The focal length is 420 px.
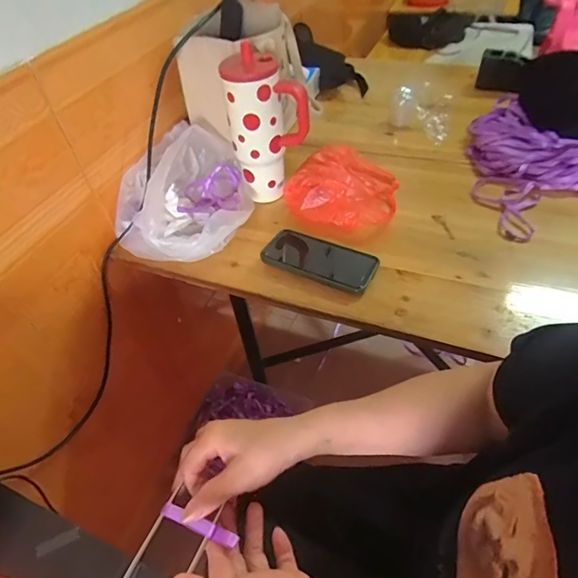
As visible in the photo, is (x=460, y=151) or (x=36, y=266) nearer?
(x=36, y=266)

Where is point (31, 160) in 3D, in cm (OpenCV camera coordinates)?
(-32.9, -16.4, 53.4)

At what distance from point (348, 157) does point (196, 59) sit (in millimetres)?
299

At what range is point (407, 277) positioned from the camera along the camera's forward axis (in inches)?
23.00

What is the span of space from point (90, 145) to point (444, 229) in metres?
0.544

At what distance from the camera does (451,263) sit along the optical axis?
0.597 m

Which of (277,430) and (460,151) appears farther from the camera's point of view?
(460,151)

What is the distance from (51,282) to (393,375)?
953 mm

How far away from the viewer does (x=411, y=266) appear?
23.67 inches

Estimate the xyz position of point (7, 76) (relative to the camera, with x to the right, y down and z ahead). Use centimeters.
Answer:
(-32.8, -24.7, 48.7)

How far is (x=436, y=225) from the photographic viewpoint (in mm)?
652

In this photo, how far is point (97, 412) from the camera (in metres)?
0.793

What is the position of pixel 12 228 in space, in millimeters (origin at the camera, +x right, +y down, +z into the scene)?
(-346, -76, 523)

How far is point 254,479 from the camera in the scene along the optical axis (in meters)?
0.371

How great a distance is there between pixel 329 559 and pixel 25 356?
494mm

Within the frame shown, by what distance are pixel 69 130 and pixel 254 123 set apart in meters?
0.256

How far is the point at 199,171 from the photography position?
729 millimetres

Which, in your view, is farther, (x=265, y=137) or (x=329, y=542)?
(x=265, y=137)

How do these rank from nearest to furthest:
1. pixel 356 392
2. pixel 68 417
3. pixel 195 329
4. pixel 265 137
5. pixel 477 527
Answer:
pixel 477 527 < pixel 265 137 < pixel 68 417 < pixel 195 329 < pixel 356 392

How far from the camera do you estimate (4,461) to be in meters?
0.578

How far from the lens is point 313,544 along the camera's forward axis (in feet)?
1.786

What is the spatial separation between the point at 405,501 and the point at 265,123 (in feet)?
1.756

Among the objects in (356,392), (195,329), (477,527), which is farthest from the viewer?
(356,392)
